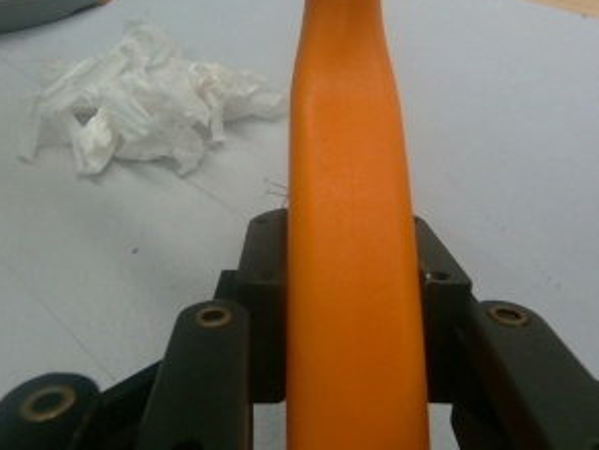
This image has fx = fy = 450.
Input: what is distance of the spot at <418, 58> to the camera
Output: 30.9cm
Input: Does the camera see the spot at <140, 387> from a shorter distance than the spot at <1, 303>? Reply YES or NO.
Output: YES
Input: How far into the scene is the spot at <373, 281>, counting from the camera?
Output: 7.6cm
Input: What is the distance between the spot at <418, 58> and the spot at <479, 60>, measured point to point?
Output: 4.1cm
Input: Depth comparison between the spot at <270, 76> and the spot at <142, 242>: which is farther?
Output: The spot at <270, 76>
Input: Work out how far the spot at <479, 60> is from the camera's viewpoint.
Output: 30.5cm
